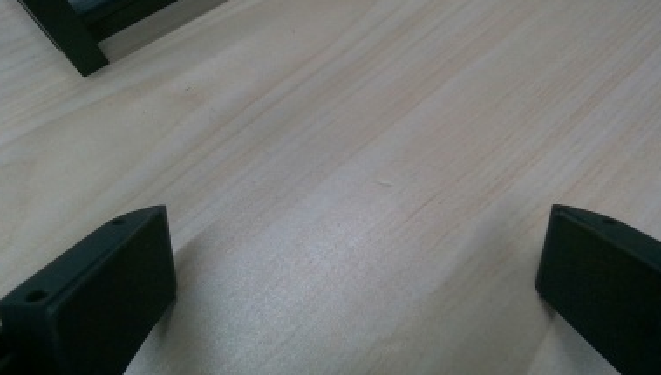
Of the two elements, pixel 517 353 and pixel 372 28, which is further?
pixel 372 28

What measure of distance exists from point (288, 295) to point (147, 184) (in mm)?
71

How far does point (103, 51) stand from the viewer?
18.3 centimetres

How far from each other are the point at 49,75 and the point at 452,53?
0.619ft

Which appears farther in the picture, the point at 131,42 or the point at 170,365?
the point at 131,42

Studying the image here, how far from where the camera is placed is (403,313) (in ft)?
0.40

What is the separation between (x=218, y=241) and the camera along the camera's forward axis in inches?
5.26

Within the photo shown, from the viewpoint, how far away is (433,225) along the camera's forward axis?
0.14m

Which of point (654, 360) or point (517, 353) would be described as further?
point (517, 353)

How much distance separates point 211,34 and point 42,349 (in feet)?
0.54

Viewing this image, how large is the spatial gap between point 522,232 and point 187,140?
0.13 m

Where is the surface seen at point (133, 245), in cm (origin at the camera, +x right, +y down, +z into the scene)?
(-4.2, 1.2, 7.8)

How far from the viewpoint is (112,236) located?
0.08m

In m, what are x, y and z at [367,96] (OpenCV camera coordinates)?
(0.016, -0.039, 0.164)

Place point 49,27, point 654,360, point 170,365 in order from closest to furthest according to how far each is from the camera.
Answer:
point 654,360 → point 170,365 → point 49,27

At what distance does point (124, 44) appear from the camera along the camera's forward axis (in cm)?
18.4

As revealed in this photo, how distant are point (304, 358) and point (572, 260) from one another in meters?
0.08

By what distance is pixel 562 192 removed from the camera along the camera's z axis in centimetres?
14.2

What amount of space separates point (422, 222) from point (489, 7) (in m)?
0.12

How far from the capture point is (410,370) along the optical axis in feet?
0.37

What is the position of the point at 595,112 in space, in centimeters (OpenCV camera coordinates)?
(10.9, -3.1, 16.0)

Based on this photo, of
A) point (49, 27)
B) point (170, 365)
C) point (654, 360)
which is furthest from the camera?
point (49, 27)

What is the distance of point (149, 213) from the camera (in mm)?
88
